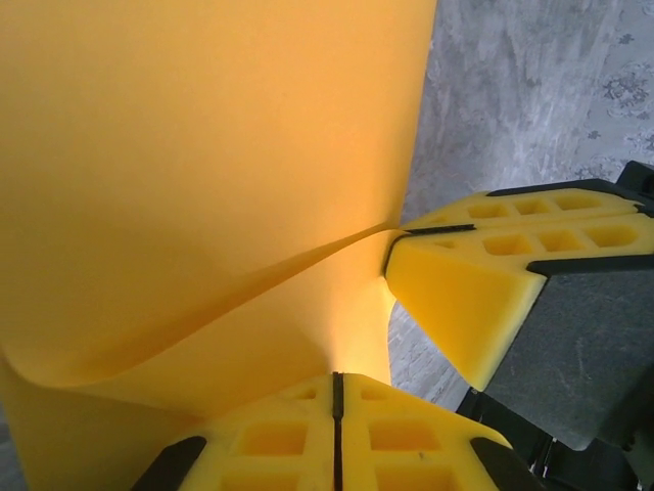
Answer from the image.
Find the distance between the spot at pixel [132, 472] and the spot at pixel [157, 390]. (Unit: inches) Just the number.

0.6

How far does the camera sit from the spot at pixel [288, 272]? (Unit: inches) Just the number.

3.2

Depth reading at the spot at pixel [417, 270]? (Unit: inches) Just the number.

4.1

